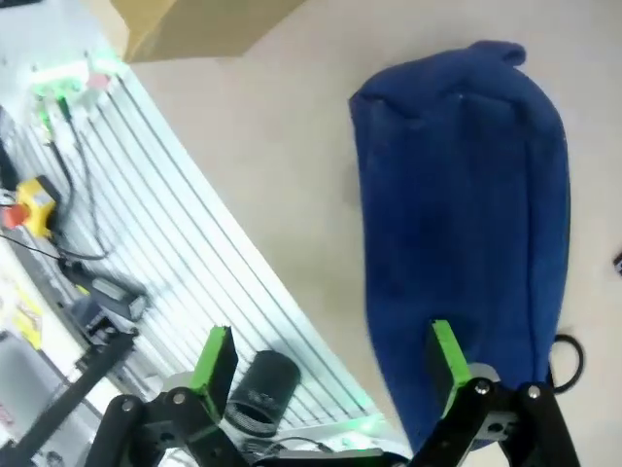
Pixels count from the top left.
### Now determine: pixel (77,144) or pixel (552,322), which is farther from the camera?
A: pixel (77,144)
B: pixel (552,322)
A

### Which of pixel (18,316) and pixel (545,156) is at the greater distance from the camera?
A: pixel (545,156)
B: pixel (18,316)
B

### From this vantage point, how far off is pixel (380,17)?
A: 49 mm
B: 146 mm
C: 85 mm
B

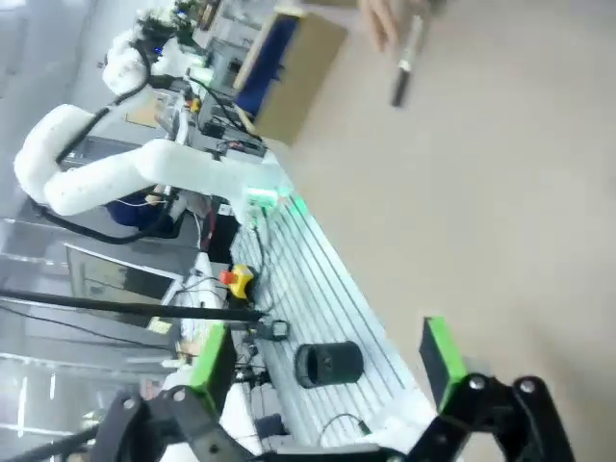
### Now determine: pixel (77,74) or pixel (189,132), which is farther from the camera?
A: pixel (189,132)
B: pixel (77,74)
B

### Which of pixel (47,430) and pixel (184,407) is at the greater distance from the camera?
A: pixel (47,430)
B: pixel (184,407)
A

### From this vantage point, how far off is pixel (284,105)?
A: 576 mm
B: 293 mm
A

